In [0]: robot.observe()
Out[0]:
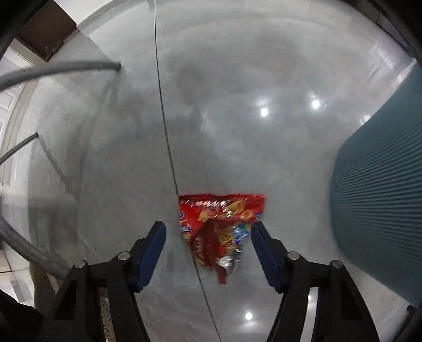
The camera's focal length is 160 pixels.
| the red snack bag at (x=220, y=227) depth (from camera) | 14.7 cm. |
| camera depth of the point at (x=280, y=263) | 6.7 cm. |
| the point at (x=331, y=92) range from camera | 15.6 cm. |
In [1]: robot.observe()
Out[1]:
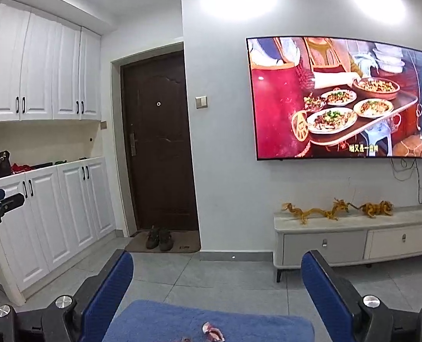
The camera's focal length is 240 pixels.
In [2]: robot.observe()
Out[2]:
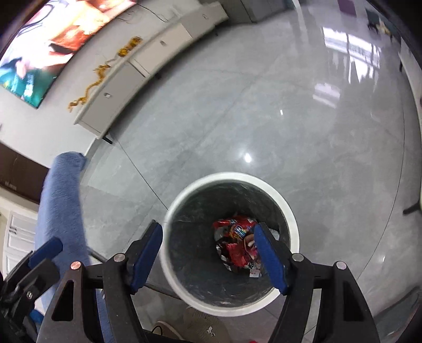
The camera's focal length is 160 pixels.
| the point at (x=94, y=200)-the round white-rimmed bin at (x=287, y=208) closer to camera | The round white-rimmed bin at (x=287, y=208). |
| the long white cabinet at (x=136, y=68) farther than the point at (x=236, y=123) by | 30.7 cm. |
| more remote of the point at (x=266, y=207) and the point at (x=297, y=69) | The point at (x=297, y=69). |
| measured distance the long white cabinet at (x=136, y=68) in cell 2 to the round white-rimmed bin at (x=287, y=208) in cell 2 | 138.3 cm. |
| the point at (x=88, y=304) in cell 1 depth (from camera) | 7.4 cm. |
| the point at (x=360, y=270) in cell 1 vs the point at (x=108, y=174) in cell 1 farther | The point at (x=108, y=174) in cell 1. |
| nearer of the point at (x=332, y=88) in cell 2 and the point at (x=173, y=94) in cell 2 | The point at (x=332, y=88) in cell 2. |
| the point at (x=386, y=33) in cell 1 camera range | 125.3 cm. |
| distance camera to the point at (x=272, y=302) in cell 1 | 125.2 cm. |
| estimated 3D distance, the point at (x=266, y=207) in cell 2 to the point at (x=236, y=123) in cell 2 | 46.4 cm. |
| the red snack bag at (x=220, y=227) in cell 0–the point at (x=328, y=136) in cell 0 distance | 17.5 cm. |
